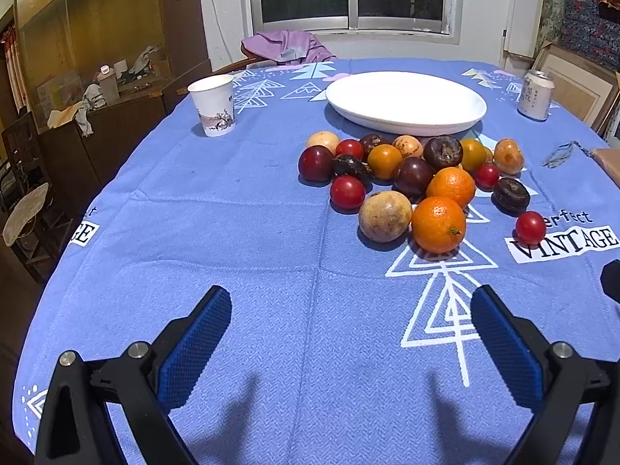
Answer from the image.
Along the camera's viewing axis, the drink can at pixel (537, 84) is 0.418 m out.
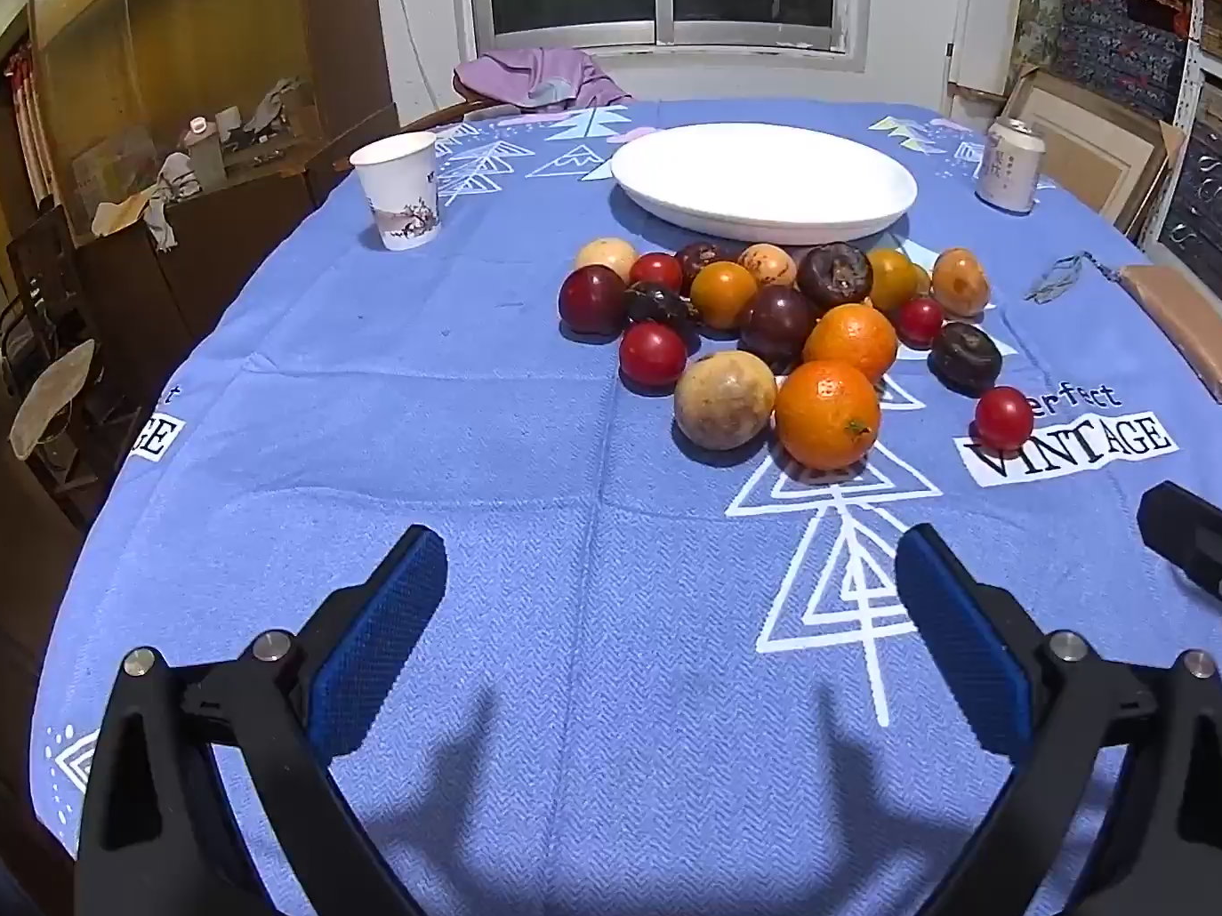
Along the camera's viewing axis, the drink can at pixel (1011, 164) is 0.429 m out.
